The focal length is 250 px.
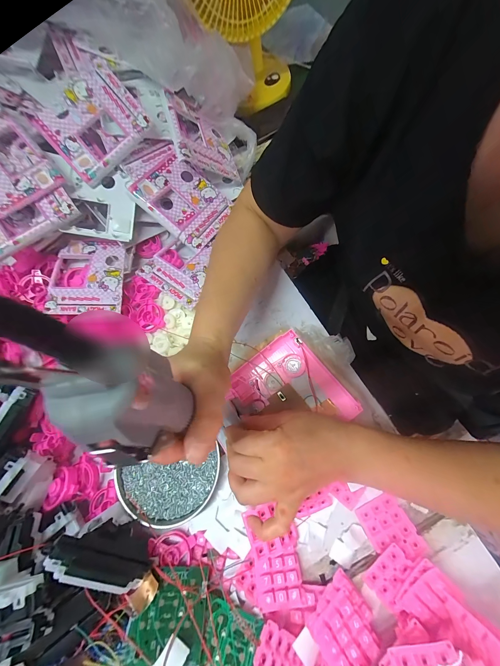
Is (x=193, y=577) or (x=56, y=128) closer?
(x=193, y=577)

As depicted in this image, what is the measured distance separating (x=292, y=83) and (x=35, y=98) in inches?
19.80

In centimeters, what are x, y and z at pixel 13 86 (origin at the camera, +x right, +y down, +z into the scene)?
(-36.8, -38.3, 38.6)

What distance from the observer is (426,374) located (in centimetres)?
38.7

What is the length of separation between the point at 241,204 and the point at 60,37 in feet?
1.397

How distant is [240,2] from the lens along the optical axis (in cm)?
42.0

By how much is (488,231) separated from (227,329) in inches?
8.71

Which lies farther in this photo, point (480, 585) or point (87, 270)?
point (87, 270)

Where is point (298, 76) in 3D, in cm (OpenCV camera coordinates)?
(11.0, -58.2, 56.3)

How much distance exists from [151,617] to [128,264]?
454mm

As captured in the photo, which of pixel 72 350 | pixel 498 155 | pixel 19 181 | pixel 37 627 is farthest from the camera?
pixel 19 181

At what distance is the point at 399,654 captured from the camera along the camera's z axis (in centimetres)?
20.5

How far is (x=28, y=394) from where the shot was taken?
1.053 ft

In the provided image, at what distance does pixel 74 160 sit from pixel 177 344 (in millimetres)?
326

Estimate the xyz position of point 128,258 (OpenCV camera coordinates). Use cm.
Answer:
(-20.7, -12.7, 42.4)

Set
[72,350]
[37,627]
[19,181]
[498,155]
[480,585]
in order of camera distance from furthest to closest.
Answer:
[19,181] → [480,585] → [37,627] → [498,155] → [72,350]

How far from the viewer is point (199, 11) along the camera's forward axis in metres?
0.402

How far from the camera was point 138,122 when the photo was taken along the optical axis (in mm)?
385

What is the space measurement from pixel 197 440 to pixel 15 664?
11.52 inches

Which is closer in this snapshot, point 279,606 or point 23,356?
point 279,606

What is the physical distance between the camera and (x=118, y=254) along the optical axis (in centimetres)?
42.1

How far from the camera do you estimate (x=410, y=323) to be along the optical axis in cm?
25.3

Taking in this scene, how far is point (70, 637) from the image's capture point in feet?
0.770
